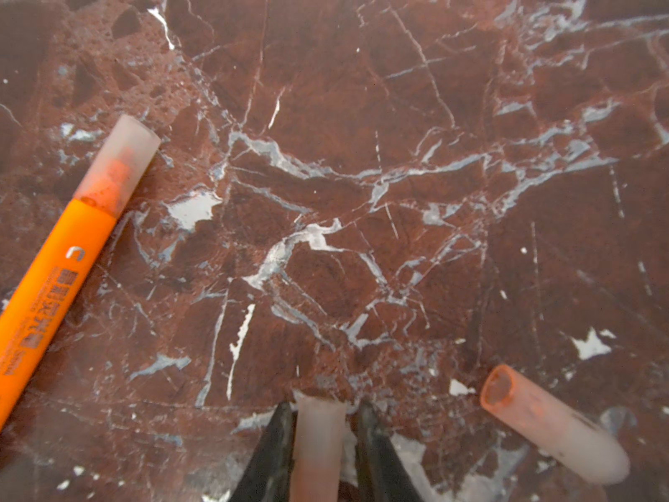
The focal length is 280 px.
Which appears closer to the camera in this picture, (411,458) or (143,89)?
(411,458)

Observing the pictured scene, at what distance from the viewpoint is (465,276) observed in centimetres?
11.0

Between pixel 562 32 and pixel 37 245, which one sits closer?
pixel 37 245

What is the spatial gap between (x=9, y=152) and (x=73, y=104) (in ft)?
0.109

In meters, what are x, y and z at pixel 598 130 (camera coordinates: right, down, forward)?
(0.111, -0.048, 0.125)

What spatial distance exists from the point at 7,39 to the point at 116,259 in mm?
126

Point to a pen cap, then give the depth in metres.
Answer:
[317, 448], 0.095 metres

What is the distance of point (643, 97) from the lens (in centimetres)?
12.9

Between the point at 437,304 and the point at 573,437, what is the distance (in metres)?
0.051

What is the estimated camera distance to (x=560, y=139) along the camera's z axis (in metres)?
0.124

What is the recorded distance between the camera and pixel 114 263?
108 millimetres

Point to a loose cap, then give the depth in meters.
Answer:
(555, 426), 0.088 meters

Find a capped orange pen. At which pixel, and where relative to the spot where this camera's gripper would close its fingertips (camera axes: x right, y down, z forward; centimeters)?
(29, 304), offset (-9.8, -3.4, -0.3)

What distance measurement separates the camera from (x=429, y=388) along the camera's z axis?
10.1cm

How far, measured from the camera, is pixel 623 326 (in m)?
0.107

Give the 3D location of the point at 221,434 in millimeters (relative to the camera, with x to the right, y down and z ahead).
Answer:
(-39, 60, 96)

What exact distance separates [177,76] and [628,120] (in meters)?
0.198

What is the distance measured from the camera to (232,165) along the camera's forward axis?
0.118 m

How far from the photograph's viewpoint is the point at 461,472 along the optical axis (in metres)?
0.095

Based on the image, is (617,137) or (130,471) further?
(617,137)
